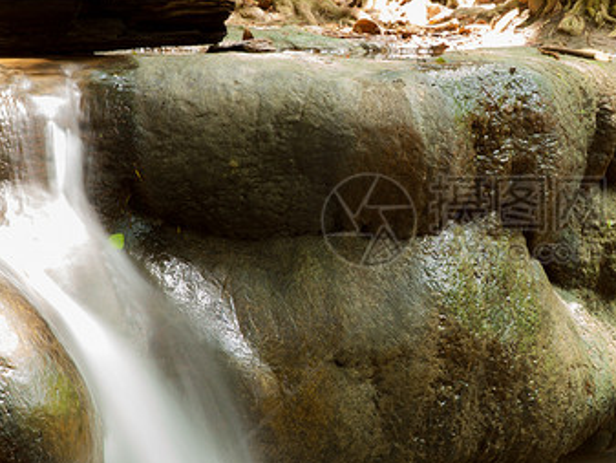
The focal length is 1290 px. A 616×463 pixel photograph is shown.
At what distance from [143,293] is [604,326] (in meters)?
2.05

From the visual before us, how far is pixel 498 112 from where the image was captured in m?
5.08

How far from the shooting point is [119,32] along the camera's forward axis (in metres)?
5.67

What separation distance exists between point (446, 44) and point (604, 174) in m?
1.58

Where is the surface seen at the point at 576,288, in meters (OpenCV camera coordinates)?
(1.18, 0.25, 5.58)

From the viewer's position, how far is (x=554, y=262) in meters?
5.53

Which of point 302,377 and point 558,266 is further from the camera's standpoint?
point 558,266

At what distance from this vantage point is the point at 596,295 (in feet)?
18.5

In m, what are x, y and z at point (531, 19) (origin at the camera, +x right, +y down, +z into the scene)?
(1.28, -1.22, 7.32)

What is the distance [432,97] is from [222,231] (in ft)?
3.11

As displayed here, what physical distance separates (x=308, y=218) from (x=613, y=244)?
155 centimetres

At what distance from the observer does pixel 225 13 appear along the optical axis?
5.66 m

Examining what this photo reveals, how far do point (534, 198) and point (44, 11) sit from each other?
6.96 feet

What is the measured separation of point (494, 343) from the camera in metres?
4.91

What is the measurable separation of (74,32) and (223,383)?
5.99ft

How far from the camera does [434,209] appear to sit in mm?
4934

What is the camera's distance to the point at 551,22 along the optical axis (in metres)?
7.10

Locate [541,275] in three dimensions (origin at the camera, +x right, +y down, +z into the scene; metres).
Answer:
(0.96, 0.18, 5.24)

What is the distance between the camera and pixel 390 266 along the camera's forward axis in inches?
193
